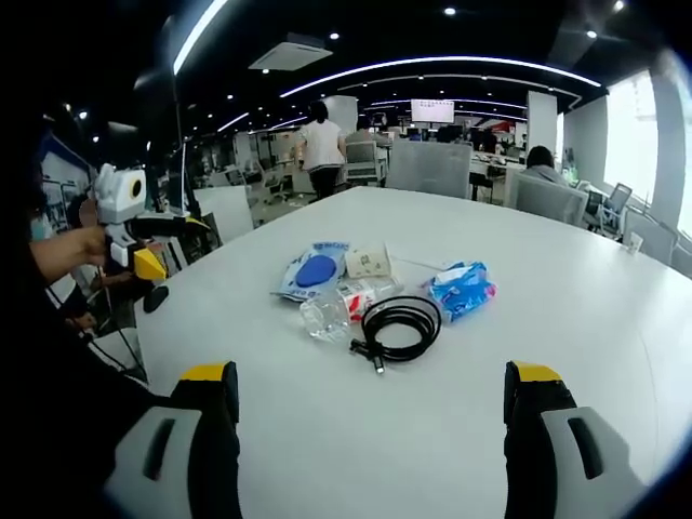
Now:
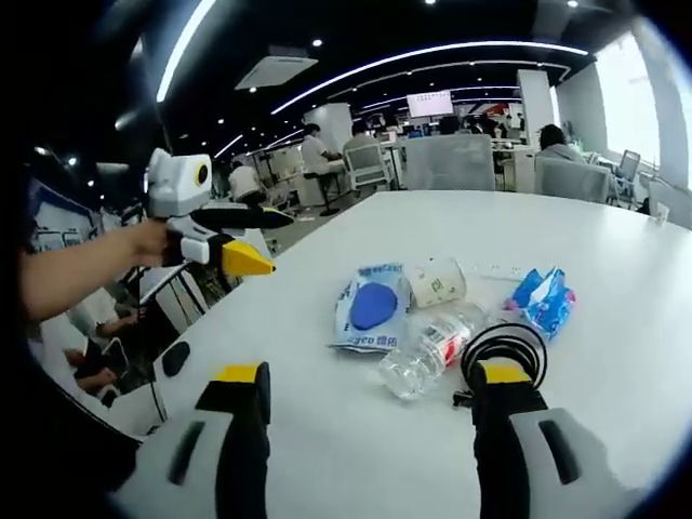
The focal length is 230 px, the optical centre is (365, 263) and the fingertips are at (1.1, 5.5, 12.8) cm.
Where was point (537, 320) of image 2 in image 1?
[444, 300]
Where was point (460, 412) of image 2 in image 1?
[354, 356]
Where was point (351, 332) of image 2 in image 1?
[293, 287]
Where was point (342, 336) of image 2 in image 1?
[284, 288]
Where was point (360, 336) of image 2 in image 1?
[297, 290]
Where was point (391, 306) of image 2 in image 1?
[330, 273]
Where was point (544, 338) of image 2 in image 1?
[444, 315]
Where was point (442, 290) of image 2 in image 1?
[369, 264]
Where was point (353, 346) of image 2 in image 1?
[289, 295]
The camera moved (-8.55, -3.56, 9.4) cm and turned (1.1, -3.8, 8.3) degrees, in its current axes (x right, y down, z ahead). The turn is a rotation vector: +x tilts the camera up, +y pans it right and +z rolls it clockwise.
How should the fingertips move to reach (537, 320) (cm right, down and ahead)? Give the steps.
Match in image 1: (444, 300)
Lens distortion: too large to triangulate
Depth by eye ≈ 25.0 cm
Right of the camera ≈ 24.3 cm
Down from the camera ≈ 8.0 cm
Offset = (right, down, depth) − fingertips = (24.3, 8.0, 25.0) − (1.1, 5.5, 12.8) = (23.2, 2.5, 12.2) cm
Would closing now pinch that exact spot? no
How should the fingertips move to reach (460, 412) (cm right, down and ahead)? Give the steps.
Match in image 1: (354, 356)
Lens distortion: too large to triangulate
Depth by eye ≈ 21.1 cm
Right of the camera ≈ 11.0 cm
Down from the camera ≈ 17.4 cm
Offset = (right, down, depth) − fingertips = (11.0, 17.4, 21.1) − (1.1, 5.5, 12.8) = (9.9, 11.9, 8.3) cm
Would closing now pinch that exact spot? no
